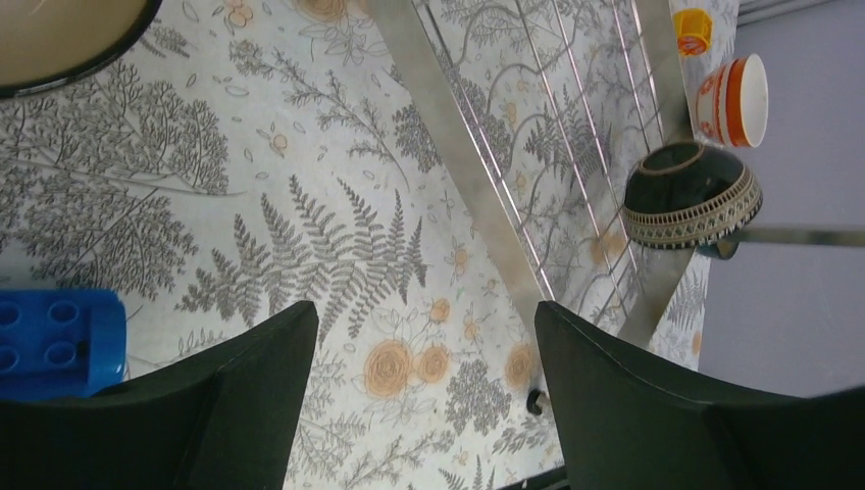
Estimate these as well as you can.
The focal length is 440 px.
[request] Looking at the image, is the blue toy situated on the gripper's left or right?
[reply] left
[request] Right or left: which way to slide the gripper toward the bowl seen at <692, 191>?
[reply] right
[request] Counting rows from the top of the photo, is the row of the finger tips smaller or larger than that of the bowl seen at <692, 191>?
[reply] larger
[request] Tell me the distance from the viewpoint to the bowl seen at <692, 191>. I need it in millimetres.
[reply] 354
